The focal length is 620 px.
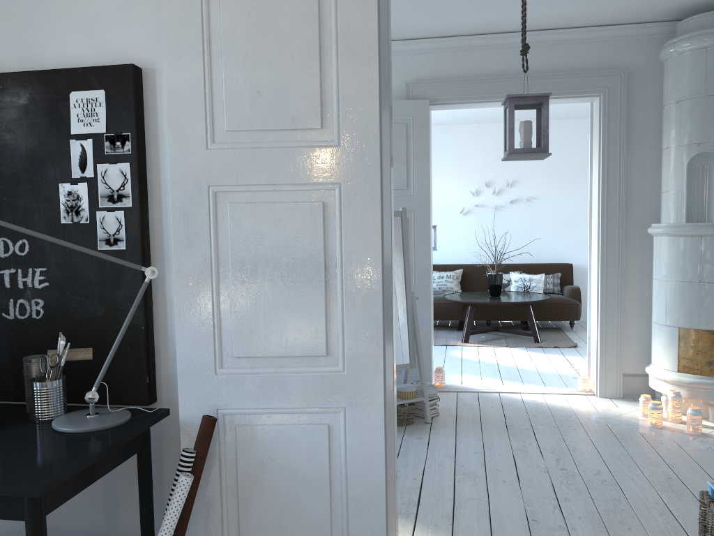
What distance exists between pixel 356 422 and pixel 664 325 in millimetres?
3213

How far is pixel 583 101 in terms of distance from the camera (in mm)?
4864

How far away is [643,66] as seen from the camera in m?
4.64

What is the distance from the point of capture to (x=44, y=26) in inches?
85.3

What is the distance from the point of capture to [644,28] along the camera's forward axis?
179 inches

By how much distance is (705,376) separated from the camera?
4.16 m

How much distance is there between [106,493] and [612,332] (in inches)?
152

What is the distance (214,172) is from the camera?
6.38ft

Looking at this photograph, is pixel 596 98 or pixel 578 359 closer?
pixel 596 98

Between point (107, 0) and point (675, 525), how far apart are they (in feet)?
10.3

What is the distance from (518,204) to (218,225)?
7.33m

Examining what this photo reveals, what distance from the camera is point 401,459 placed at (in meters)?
3.61

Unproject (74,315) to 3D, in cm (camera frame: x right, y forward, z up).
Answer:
(-99, 217, -13)

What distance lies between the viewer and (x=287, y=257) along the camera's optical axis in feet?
6.44

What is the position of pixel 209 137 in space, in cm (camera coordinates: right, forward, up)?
(-46, 194, 45)

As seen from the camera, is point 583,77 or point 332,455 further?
point 583,77

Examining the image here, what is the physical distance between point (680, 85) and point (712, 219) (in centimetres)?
94

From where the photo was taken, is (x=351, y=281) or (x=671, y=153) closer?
(x=351, y=281)

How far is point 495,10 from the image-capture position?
13.8 feet

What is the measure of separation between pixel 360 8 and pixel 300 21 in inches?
7.4

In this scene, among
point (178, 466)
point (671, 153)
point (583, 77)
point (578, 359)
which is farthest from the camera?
point (578, 359)

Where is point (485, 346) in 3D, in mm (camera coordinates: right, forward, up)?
(1452, 6978, -757)

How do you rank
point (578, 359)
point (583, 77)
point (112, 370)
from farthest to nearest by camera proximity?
1. point (578, 359)
2. point (583, 77)
3. point (112, 370)
